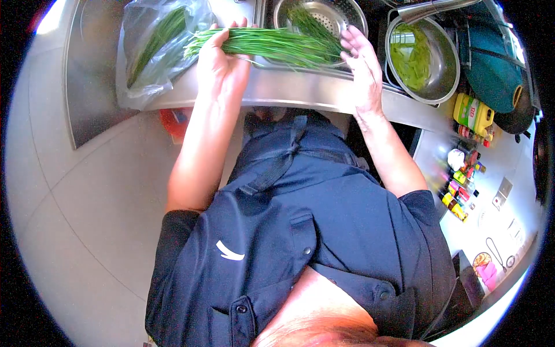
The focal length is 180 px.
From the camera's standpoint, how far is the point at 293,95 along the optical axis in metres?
0.670

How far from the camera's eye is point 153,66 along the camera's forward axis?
30.4cm

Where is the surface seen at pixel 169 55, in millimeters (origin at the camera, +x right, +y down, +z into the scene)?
(-252, -252, 305)

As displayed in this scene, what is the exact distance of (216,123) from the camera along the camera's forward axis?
0.240 meters

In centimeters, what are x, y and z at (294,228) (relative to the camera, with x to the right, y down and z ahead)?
(2.2, 7.8, 20.2)

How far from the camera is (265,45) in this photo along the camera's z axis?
0.241 m

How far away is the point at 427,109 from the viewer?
46.8cm

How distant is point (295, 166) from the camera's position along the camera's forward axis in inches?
10.46

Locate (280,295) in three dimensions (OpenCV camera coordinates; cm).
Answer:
(0.5, 12.9, 13.7)

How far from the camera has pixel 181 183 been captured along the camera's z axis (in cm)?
27.0

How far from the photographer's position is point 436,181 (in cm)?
73.8

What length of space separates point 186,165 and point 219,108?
107 mm

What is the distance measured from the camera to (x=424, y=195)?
248mm

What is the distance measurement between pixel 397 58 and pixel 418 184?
18.38 inches

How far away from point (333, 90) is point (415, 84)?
1.138ft

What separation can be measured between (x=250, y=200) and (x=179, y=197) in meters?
0.150

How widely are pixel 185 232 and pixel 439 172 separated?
1197 mm
